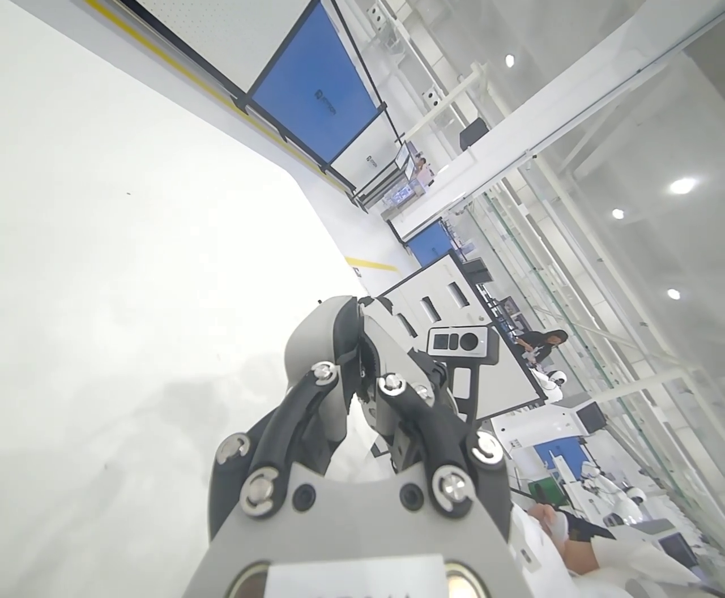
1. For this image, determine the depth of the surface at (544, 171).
13.0 ft
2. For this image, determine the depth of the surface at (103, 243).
0.7 ft
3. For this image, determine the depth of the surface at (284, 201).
1.7 ft
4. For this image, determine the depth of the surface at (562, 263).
15.2 ft
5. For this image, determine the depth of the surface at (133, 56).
4.0 ft
